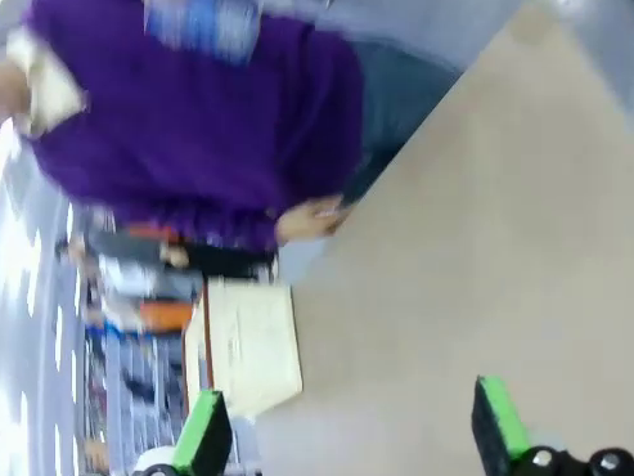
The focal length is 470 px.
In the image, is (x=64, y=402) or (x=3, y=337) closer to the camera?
(x=3, y=337)

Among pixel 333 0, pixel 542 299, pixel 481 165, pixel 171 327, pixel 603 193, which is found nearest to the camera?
pixel 603 193

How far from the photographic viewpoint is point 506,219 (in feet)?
1.594

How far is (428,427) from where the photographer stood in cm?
57.5

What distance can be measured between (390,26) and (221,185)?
2075 mm

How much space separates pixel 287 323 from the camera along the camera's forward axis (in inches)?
40.59

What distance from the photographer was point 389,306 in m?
0.697

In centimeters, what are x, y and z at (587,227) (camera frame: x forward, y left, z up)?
(38.4, -25.0, 1.1)

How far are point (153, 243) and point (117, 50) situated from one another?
2.779 m

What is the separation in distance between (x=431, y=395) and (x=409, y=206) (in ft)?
0.881

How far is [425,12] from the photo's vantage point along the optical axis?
2124 mm

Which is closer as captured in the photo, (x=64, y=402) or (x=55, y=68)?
(x=55, y=68)

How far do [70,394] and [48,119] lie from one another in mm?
5816

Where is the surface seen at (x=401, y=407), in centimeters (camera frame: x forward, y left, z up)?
(64.1, -12.4, -24.4)

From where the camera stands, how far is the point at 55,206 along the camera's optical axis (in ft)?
19.419

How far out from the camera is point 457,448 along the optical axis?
51.8 cm

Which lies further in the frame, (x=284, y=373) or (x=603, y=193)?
(x=284, y=373)

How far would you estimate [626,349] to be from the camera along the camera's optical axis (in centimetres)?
32.8

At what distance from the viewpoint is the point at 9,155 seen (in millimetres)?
3929

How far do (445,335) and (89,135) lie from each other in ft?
1.952

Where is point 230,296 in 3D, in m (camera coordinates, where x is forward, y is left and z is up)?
(0.995, 0.187, -0.127)

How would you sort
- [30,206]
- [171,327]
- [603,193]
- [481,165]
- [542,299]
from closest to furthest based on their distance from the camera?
[603,193] → [542,299] → [481,165] → [171,327] → [30,206]

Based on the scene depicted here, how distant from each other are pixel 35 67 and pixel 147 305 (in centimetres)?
359.4
